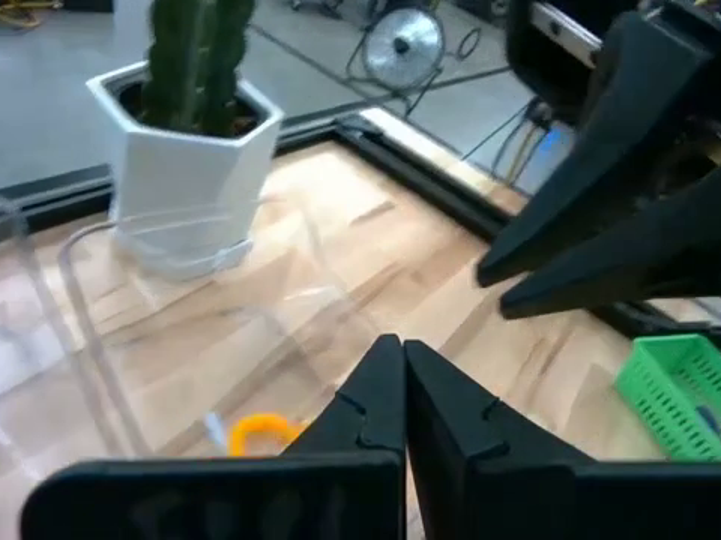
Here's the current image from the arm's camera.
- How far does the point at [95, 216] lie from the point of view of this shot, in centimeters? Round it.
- Approx. 45 cm
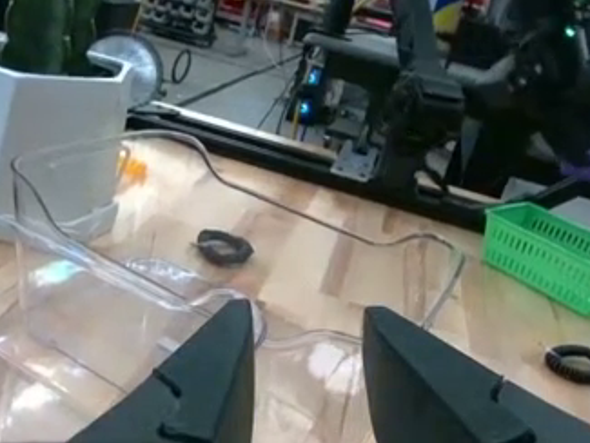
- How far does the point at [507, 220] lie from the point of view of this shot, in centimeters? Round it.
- Approx. 65 cm
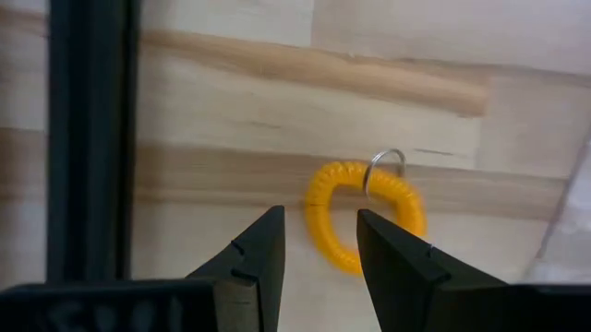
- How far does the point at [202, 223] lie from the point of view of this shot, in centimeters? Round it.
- Approx. 13 cm
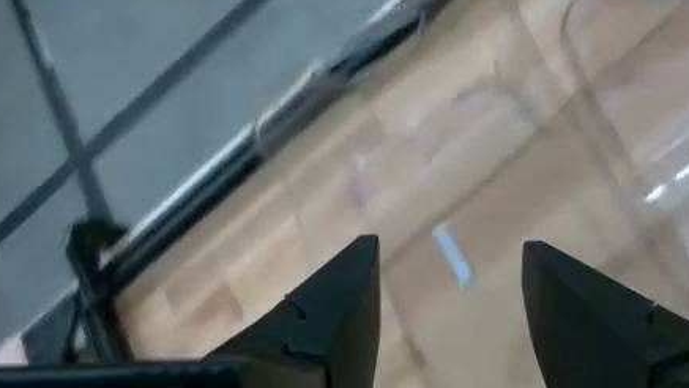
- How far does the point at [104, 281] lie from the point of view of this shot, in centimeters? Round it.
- Approx. 46 cm
